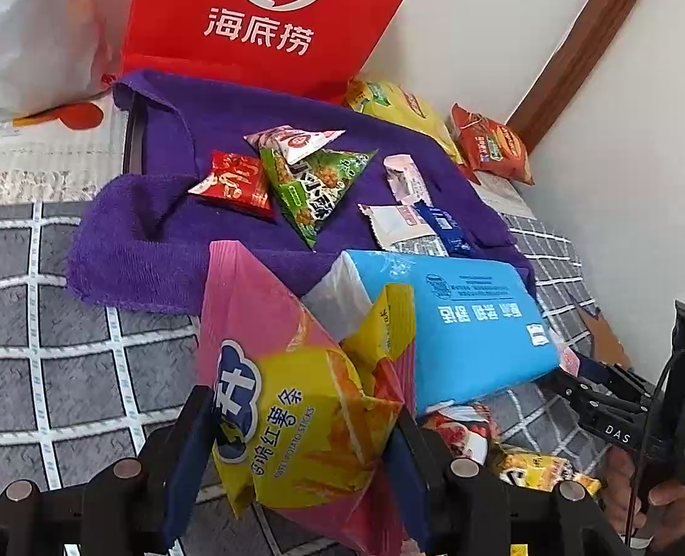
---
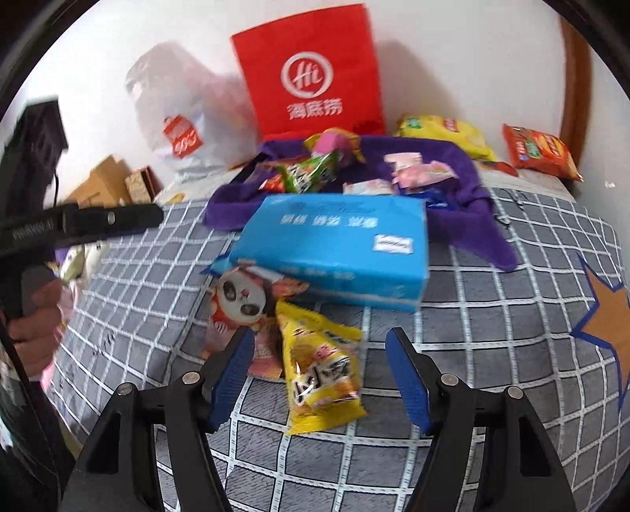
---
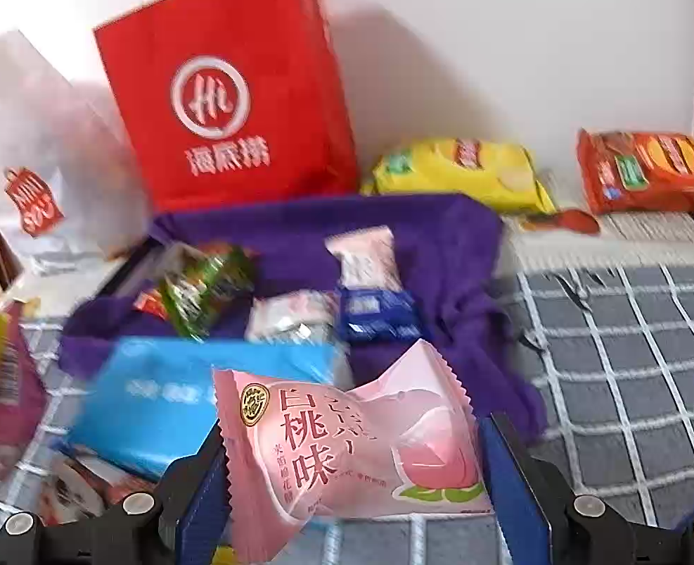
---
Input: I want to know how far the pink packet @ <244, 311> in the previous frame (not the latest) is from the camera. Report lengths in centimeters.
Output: Roughly 17.1 cm
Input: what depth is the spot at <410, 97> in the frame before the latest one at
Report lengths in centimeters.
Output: Roughly 38.5 cm
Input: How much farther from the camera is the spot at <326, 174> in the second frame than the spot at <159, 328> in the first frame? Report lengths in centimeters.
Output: 12.4 cm
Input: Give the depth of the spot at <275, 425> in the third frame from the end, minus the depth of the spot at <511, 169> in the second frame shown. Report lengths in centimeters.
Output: -21.8 cm
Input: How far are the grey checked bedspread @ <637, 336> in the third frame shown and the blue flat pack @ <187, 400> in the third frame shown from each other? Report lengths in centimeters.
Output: Roughly 28.7 cm
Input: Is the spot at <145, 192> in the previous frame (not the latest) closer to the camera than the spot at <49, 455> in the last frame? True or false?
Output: False
